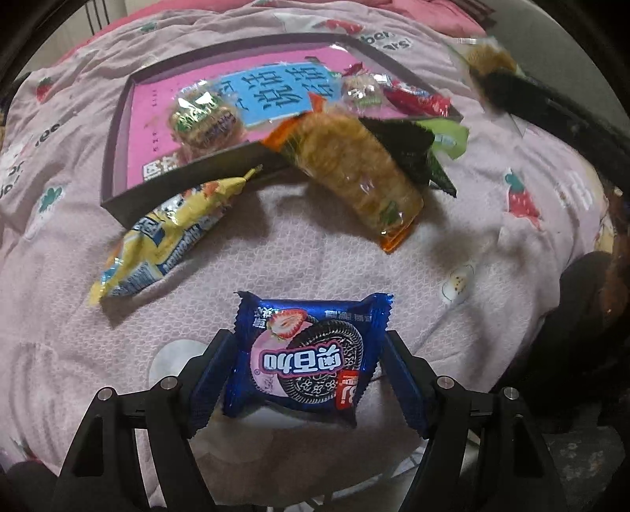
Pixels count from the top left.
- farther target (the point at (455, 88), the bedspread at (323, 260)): the point at (455, 88)
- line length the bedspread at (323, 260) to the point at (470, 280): 96 mm
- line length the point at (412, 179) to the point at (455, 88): 288 mm
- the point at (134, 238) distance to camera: 103 mm
